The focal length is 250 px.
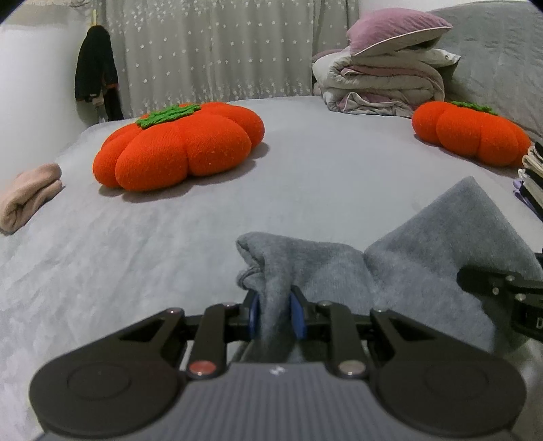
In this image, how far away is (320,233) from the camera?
0.296m

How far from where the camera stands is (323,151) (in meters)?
0.514

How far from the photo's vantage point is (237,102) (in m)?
1.202

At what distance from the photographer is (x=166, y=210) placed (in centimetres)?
35.5

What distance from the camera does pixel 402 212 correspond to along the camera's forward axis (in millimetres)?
323

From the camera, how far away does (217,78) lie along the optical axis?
193.1cm

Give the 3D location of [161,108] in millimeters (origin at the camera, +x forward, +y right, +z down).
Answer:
(2032, -1121, -1207)

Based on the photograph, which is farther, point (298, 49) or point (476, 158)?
point (298, 49)

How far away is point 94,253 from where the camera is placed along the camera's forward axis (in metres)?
0.279

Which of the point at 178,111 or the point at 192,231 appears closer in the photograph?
the point at 192,231

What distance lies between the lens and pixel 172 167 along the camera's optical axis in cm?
37.9

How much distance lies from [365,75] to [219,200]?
2.664 ft

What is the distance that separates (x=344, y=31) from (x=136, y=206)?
2.516m

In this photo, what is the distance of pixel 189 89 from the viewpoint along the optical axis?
1.981 metres

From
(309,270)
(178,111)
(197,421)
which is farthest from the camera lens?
(178,111)

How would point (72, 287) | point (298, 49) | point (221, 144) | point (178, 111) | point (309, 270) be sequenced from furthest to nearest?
point (298, 49), point (178, 111), point (221, 144), point (72, 287), point (309, 270)

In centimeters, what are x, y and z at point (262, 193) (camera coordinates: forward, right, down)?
(37.8, -2.3, -6.0)

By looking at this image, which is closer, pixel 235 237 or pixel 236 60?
pixel 235 237

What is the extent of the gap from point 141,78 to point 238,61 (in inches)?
37.47

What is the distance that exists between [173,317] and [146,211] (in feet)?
1.046

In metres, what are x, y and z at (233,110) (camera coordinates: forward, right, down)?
(0.482, -0.094, -0.259)

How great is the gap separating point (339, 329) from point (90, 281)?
294 millimetres

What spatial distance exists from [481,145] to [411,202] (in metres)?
0.338
